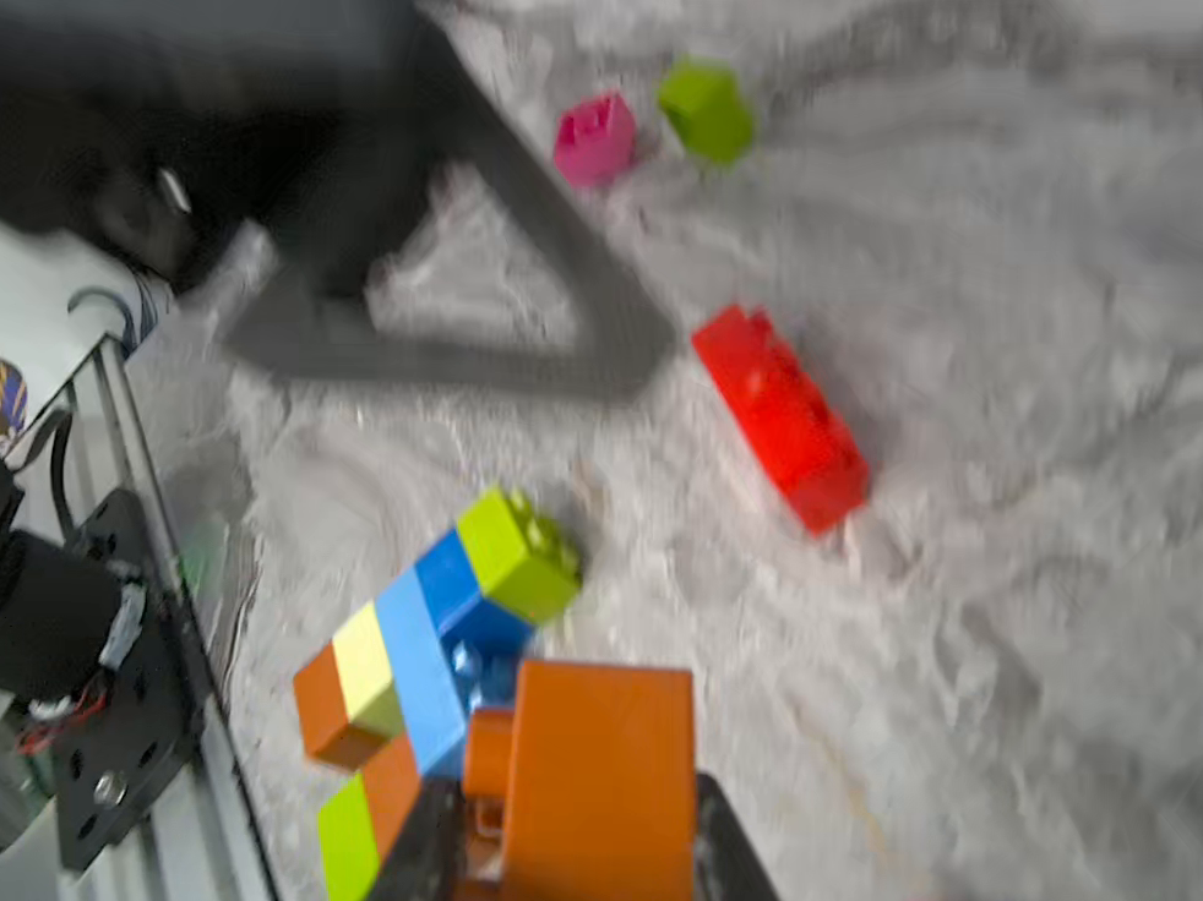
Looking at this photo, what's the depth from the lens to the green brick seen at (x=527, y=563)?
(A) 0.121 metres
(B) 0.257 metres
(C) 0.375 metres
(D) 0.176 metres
(B)
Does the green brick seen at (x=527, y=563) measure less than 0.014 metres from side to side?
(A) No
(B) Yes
(A)
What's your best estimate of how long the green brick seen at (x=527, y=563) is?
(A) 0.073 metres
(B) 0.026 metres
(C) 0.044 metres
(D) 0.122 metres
(C)
